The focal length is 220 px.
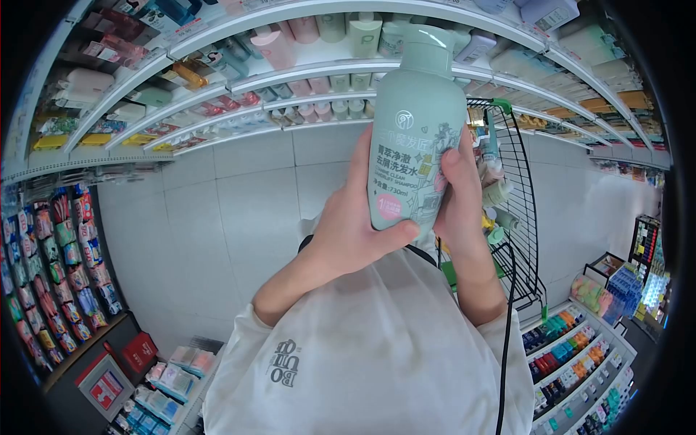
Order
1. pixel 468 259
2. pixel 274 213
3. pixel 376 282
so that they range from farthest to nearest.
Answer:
1. pixel 274 213
2. pixel 376 282
3. pixel 468 259

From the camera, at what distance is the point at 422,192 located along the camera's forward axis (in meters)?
0.177

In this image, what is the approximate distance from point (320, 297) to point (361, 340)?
8.4cm

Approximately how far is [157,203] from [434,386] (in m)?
2.164

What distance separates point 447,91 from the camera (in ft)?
0.443

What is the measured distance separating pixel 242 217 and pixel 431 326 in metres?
1.500

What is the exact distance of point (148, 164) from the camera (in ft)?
3.551

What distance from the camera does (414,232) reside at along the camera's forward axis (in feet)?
0.607

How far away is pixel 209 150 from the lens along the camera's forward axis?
1.396m

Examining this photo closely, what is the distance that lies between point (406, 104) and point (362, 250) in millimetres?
138

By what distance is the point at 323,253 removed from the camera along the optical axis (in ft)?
0.771

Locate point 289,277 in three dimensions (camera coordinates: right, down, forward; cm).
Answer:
(-6.2, 6.8, 26.9)

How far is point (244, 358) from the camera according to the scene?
0.231m

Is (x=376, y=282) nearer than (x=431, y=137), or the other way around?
(x=431, y=137)

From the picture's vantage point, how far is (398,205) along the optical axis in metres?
0.189

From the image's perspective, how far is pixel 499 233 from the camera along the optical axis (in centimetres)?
70.5

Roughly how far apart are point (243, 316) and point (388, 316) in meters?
0.223

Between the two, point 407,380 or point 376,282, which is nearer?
point 407,380

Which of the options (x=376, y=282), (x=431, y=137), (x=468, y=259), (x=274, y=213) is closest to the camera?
(x=431, y=137)

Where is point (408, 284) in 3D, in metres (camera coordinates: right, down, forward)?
(0.096, 0.084, 0.287)

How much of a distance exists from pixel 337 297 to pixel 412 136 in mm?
203

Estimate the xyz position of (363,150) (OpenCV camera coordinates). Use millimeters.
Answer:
(23, -67, 200)

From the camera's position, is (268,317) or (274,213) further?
(274,213)
